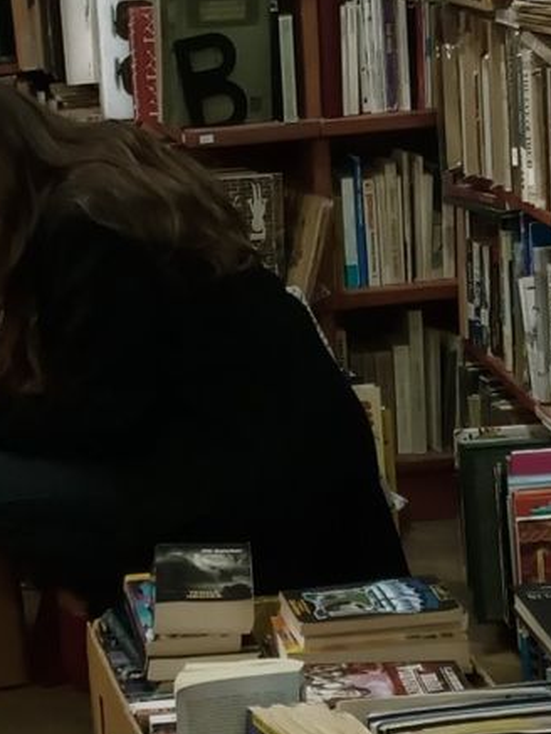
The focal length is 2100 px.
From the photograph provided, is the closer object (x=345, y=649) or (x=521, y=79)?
(x=345, y=649)

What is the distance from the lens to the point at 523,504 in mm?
3459

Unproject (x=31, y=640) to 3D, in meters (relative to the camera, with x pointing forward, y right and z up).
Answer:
(3.68, -0.43, -0.48)

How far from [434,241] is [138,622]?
1640 mm

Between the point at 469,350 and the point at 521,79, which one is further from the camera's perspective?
the point at 469,350

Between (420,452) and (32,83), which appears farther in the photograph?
(32,83)

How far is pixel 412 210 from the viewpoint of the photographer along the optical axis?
433cm

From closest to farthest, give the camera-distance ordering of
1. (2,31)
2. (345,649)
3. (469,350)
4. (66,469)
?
(345,649), (66,469), (469,350), (2,31)

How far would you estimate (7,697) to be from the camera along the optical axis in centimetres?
358

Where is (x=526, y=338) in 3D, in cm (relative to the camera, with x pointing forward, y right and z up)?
(375, 44, 5)

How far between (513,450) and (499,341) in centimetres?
41

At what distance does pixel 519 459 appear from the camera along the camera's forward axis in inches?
139

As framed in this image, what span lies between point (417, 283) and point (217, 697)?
1946mm

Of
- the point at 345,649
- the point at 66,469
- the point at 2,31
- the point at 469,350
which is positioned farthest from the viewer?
the point at 2,31

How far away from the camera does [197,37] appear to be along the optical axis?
4.09 m

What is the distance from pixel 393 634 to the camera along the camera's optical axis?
9.21 ft

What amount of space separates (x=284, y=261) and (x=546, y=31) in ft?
3.52

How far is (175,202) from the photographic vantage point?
10.6 feet

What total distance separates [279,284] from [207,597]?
717mm

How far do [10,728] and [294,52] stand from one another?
4.93ft

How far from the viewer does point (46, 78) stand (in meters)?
5.76

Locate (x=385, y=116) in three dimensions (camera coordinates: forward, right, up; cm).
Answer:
(426, 22, 51)

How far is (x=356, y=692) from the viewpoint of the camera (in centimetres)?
266
